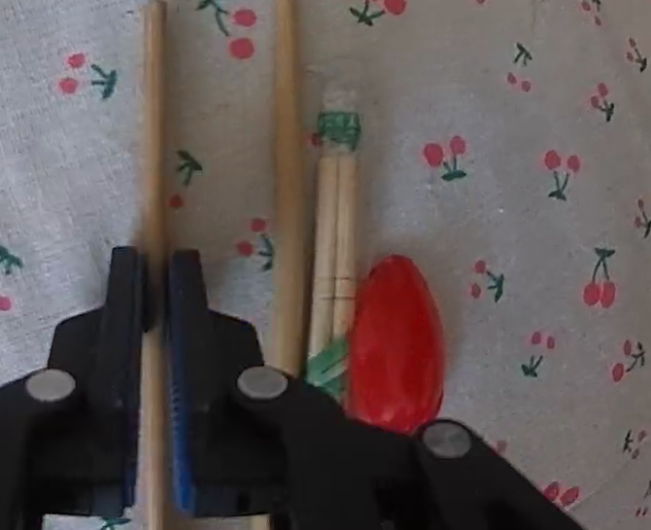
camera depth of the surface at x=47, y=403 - 7 centimeters.
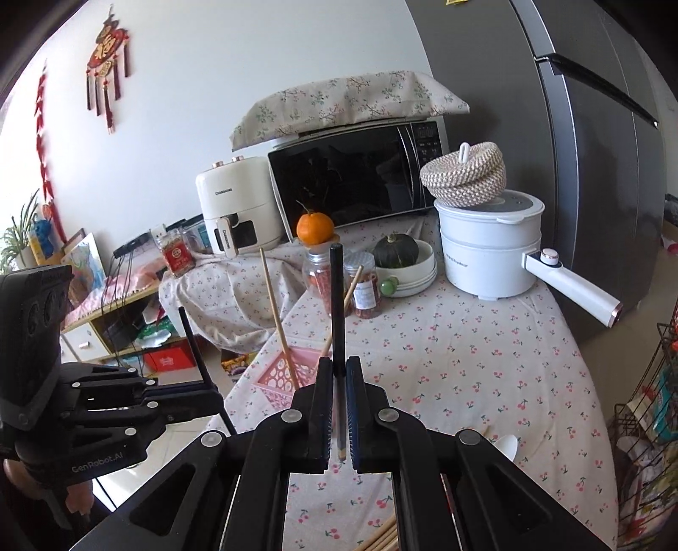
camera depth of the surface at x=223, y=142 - 83 centimeters.
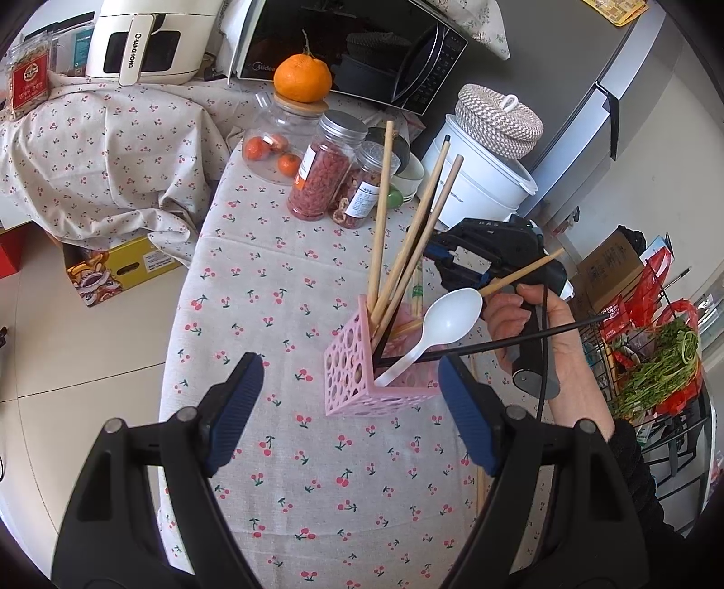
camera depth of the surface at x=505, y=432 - 7 centimeters.
